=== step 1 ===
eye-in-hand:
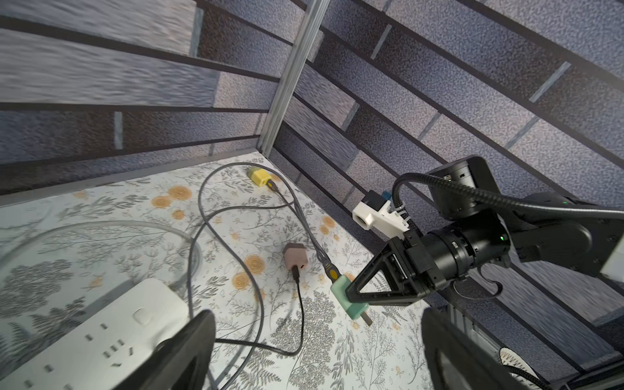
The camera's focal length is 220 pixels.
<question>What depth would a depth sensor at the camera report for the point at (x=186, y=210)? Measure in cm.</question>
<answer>41.4</answer>
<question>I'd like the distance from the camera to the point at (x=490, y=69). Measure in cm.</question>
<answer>44.2</answer>
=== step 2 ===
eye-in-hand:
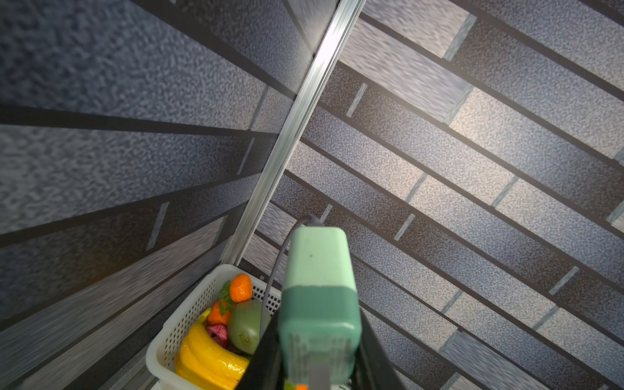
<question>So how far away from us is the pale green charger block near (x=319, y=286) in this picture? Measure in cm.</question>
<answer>7.5</answer>
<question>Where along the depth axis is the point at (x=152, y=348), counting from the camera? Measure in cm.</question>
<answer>34.4</answer>
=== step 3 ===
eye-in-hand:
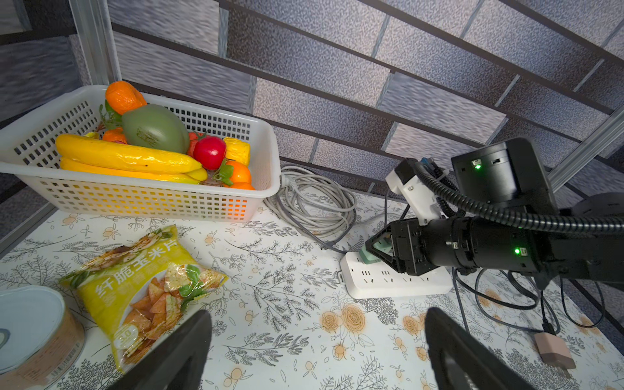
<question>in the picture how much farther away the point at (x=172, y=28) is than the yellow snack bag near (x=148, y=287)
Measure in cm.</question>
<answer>15.8</answer>
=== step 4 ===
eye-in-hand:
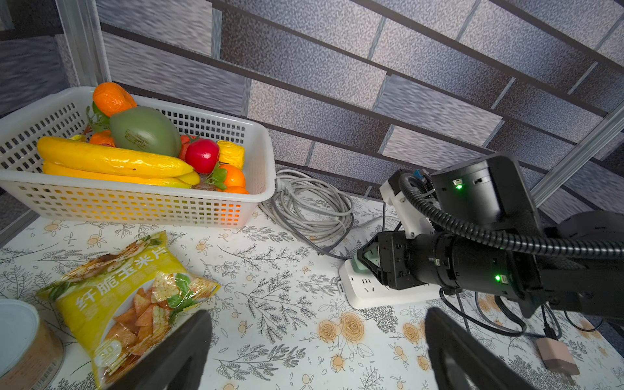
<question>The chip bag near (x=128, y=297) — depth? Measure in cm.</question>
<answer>23.8</answer>
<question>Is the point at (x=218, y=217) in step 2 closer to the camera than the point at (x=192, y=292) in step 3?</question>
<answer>No.</answer>
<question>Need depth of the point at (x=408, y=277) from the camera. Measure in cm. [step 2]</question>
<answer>53.2</answer>
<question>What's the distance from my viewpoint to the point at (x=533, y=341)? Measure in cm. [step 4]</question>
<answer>42.7</answer>
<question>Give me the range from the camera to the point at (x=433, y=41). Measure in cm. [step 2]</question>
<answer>42.7</answer>
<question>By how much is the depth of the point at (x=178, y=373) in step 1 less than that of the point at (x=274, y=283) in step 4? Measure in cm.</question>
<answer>28.0</answer>
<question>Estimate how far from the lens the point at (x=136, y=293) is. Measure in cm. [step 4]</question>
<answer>24.3</answer>
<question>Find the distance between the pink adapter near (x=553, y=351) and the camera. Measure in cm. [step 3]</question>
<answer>39.3</answer>
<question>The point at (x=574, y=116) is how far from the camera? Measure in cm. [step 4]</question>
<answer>58.9</answer>
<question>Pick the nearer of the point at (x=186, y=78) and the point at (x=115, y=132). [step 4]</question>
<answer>point at (x=115, y=132)</answer>
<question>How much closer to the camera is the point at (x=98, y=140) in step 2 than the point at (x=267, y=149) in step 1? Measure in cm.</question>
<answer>58.9</answer>
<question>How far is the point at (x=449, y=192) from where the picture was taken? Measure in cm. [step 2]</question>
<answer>47.7</answer>
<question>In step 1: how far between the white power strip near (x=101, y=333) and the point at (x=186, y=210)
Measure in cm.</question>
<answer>21.0</answer>
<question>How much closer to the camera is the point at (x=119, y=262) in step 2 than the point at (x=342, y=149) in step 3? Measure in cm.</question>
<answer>35.1</answer>
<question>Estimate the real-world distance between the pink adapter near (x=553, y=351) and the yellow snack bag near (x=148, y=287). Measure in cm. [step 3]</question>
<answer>65.9</answer>
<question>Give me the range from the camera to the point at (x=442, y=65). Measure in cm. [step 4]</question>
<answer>49.2</answer>
